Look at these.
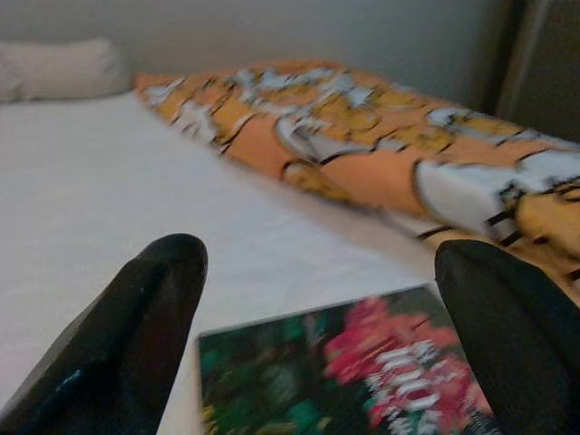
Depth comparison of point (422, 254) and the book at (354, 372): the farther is point (422, 254).
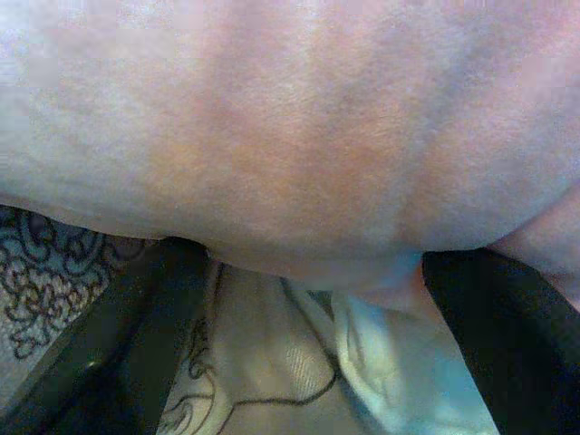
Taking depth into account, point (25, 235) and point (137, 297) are 6 cm apart.
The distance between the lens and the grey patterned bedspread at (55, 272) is 11 cm.
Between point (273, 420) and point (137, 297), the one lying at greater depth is point (273, 420).
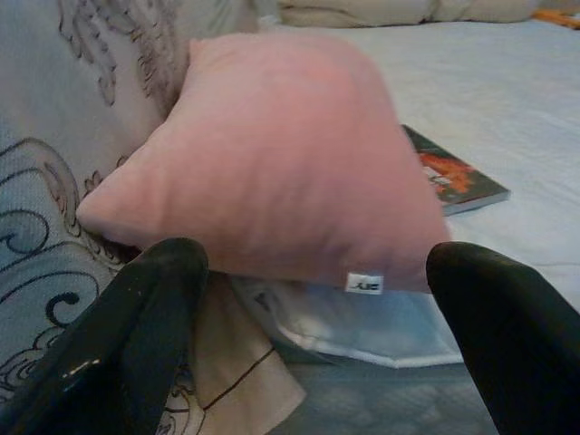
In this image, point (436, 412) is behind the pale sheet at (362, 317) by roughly 6 cm.
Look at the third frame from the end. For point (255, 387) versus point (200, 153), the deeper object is point (200, 153).
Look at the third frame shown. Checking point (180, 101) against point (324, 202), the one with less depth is point (324, 202).
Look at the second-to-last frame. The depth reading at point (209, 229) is 8 cm.
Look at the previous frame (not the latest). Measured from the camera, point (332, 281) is 11 cm away.
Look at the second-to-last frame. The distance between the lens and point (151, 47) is 6 cm.
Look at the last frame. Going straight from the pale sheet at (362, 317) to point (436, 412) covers 15 cm.
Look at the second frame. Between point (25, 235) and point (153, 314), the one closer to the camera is point (153, 314).
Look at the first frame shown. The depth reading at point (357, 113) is 76 cm.
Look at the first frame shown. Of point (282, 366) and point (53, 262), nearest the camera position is point (282, 366).
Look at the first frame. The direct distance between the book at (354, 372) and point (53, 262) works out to 32 cm.
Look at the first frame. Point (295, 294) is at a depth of 33 cm.
